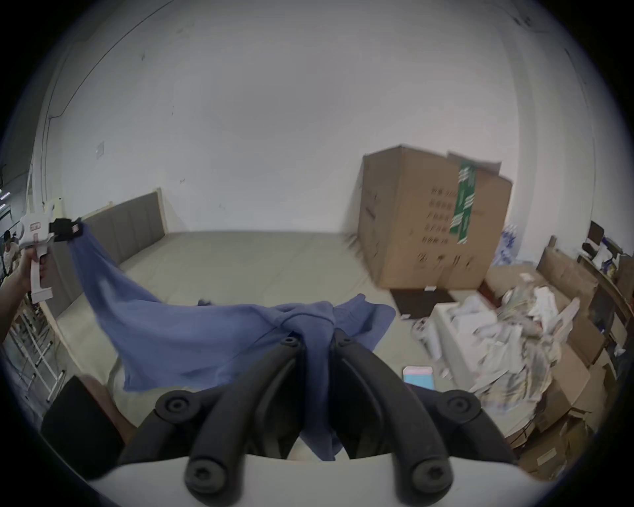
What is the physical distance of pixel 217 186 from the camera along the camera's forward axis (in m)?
1.125

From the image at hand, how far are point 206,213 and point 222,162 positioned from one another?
0.396 m

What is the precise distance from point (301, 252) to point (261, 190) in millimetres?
530

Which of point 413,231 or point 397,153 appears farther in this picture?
point 413,231

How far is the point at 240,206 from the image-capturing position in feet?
3.887

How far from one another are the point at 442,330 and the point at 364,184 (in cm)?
85.4

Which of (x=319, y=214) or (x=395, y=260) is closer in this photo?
(x=395, y=260)

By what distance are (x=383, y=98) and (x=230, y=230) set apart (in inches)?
53.09

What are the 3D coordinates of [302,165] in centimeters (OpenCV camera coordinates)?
(-8.7, -53.7, 106.4)

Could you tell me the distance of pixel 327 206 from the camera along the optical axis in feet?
3.830

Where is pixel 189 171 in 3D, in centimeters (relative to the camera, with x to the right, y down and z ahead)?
(-92.4, -59.9, 107.3)

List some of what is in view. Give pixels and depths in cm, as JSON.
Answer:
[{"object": "cardboard box", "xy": [429, 219], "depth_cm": 54.5}, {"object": "phone", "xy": [419, 376], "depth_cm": 33.9}]

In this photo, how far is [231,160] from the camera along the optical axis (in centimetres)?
105.3

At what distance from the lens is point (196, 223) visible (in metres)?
1.242

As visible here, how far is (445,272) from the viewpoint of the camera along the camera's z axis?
2.055 feet

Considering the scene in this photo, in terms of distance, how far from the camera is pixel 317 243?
1.059 meters

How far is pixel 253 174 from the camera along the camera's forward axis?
1095 millimetres

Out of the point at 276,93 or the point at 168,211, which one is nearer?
the point at 276,93
